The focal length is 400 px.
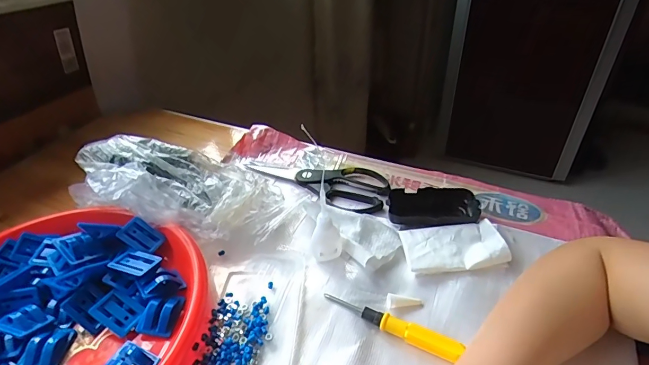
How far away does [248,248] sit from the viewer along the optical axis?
476 millimetres

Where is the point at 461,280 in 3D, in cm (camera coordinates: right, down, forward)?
(15.1, 10.8, 44.2)

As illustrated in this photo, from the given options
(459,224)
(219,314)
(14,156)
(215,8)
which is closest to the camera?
(219,314)

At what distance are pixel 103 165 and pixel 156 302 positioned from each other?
20.9cm

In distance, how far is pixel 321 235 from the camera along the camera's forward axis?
1.463 feet

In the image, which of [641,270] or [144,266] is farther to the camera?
[144,266]

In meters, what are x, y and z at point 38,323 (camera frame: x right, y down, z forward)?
(-0.279, 0.138, 0.391)

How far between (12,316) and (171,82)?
1681 millimetres

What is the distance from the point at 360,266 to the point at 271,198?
5.85 inches

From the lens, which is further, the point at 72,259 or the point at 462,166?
the point at 462,166

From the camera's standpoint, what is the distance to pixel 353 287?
434 mm

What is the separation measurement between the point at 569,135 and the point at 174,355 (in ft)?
7.266

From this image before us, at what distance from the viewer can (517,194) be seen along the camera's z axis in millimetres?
558

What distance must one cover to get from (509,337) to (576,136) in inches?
83.76

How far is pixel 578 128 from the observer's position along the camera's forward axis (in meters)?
2.052

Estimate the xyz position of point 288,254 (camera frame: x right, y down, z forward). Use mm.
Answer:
(-43, 84, 470)

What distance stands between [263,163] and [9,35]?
43.2cm

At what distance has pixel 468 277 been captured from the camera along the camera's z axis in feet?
1.462

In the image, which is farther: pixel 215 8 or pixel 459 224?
pixel 215 8

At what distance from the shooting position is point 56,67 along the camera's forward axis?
27.04 inches

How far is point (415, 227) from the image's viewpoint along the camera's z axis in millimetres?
495

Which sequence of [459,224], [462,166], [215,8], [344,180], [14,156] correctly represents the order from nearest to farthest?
[459,224]
[344,180]
[14,156]
[215,8]
[462,166]

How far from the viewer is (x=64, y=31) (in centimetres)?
66.5
